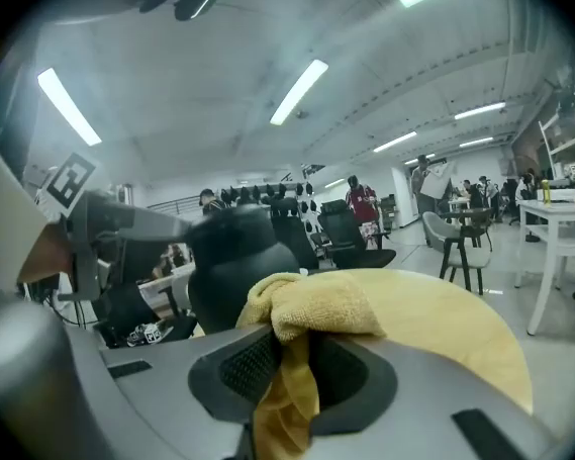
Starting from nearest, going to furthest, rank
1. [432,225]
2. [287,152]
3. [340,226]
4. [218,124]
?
[432,225] → [340,226] → [218,124] → [287,152]

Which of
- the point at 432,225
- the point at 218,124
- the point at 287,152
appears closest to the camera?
the point at 432,225

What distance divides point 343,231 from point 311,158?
3281 mm

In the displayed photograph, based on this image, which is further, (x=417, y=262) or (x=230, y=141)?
(x=230, y=141)

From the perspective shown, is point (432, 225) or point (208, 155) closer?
point (432, 225)

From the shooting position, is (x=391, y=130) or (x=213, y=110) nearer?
(x=213, y=110)

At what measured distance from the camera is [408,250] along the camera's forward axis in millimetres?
2605

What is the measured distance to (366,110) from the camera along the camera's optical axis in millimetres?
2399

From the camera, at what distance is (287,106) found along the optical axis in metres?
1.833

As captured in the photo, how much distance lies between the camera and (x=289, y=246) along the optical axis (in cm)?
121.5

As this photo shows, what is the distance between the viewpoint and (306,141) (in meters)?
3.568

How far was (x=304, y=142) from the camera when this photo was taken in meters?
3.598

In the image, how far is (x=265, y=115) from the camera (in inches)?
93.18

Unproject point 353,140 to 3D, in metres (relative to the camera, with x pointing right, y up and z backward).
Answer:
(1.766, 2.514, -3.715)

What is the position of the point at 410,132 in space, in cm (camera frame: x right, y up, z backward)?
(284.7, 237.3, -268.4)

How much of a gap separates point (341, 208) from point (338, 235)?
371 millimetres

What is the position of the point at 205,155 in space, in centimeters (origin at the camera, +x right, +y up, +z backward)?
(-185.0, 170.9, -311.2)

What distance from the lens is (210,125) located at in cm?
229.2

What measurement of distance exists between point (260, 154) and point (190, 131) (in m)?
1.804

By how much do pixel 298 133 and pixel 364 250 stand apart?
2.933 metres

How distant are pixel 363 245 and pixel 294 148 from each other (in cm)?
321.8

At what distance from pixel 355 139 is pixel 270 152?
2322 mm

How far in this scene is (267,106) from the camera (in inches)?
84.36
